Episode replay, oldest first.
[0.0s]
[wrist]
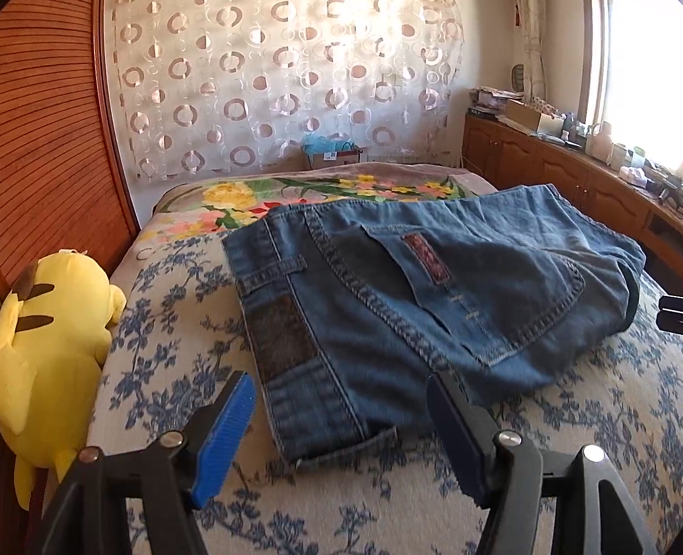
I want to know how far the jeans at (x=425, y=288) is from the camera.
218 mm

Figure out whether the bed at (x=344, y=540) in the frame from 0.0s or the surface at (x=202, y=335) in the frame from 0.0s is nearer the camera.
The bed at (x=344, y=540) in the frame from 0.0s

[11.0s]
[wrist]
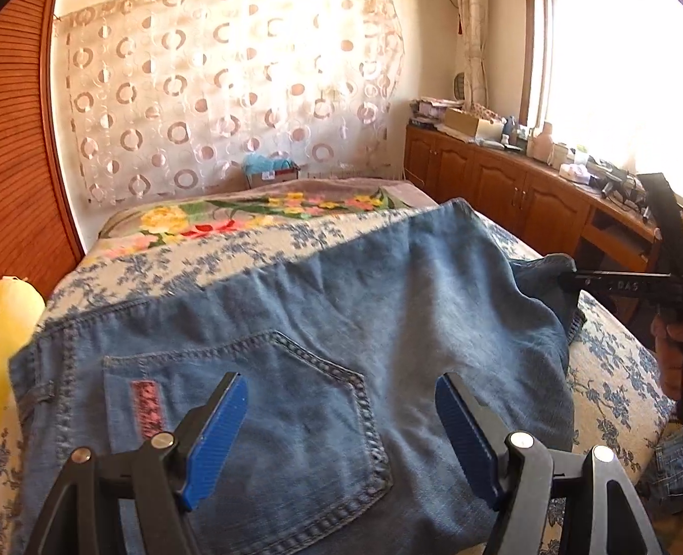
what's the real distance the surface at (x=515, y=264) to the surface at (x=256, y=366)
307 mm

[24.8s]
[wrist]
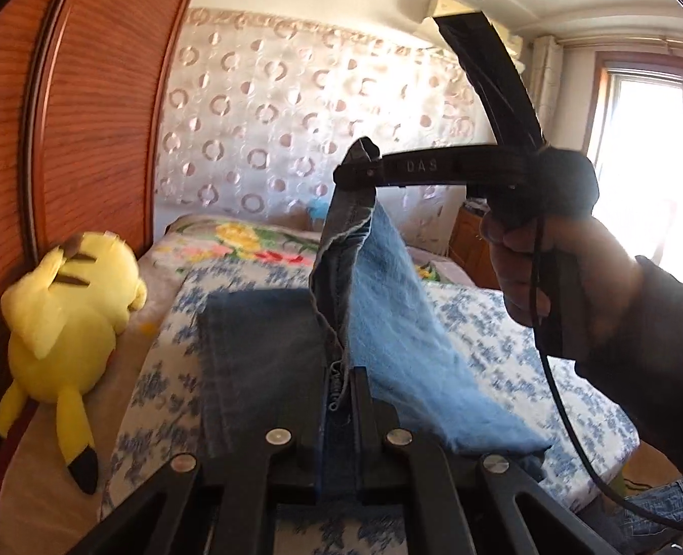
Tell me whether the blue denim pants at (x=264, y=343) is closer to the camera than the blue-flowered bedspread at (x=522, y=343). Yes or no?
Yes

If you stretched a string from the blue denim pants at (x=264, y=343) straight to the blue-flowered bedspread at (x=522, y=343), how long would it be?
437 mm

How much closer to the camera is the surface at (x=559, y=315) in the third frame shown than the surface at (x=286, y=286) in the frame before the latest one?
104 mm

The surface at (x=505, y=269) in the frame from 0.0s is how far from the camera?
219 mm

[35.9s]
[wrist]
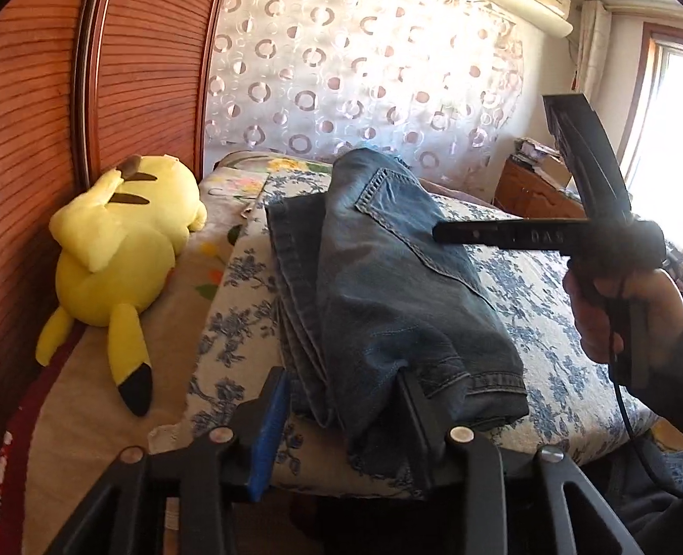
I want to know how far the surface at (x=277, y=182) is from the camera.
445 mm

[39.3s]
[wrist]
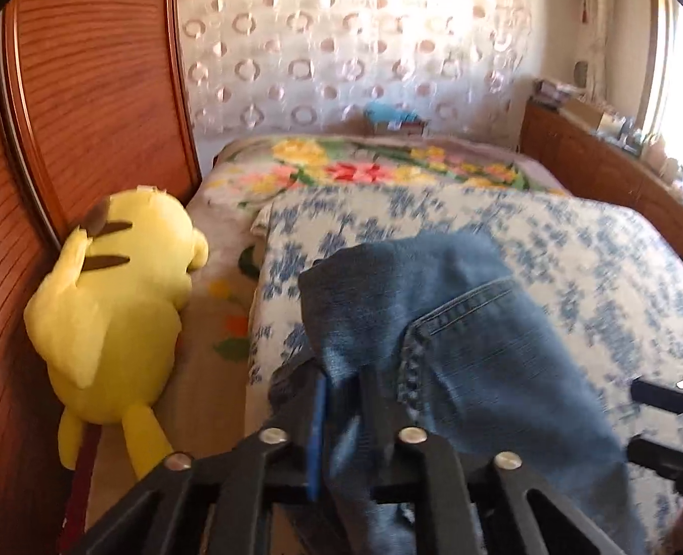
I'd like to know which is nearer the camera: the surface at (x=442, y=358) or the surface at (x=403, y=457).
The surface at (x=403, y=457)

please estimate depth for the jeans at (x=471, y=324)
126 mm

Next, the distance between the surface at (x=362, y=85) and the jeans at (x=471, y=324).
1969 mm

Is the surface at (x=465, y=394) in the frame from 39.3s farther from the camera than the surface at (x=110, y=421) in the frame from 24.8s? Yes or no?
No

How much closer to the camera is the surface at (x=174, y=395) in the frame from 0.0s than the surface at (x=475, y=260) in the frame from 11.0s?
129 mm

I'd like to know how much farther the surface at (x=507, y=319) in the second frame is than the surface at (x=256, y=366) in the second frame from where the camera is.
43 mm

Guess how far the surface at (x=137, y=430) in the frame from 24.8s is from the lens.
192 mm

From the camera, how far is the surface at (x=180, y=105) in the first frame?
1511 mm

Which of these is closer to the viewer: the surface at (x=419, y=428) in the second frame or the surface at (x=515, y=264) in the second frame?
The surface at (x=419, y=428) in the second frame

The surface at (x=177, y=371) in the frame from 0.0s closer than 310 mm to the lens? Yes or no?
Yes

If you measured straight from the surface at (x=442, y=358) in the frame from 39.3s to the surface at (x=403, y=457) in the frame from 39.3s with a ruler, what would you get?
59 mm

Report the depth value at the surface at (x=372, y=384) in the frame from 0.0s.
162 mm

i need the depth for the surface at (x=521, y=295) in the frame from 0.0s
205 mm

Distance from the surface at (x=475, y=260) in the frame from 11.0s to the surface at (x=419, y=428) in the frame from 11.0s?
205 mm

